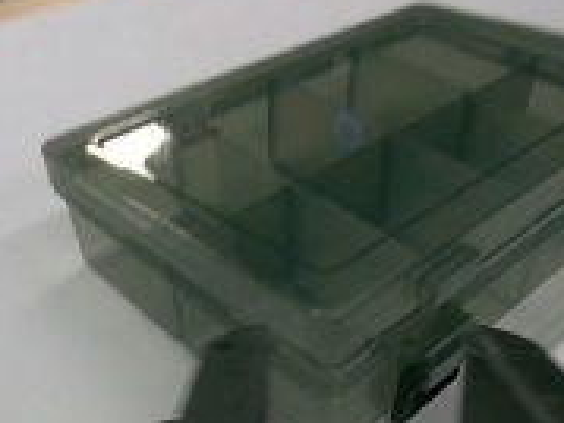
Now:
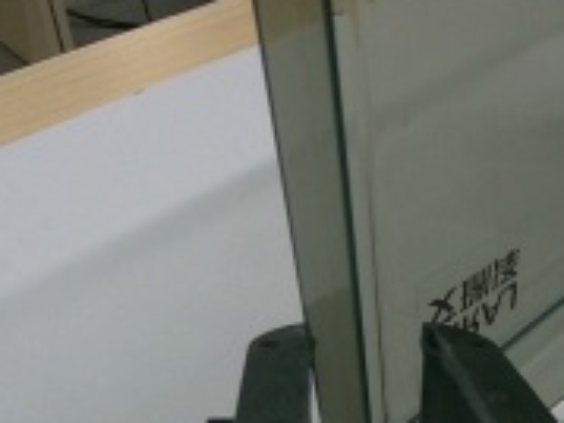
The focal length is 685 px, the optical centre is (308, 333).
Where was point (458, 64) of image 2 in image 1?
out of view
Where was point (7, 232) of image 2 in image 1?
out of view
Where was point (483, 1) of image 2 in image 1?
out of view
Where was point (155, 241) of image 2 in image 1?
out of view
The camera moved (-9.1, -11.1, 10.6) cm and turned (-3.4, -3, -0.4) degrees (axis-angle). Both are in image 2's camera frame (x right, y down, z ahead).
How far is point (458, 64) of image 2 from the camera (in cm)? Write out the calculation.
In image 1: out of view, so can't triangulate
Depth by eye ≈ 9.2 cm
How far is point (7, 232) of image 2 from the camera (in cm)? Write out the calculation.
In image 1: out of view, so can't triangulate
Depth by eye ≈ 23.9 cm
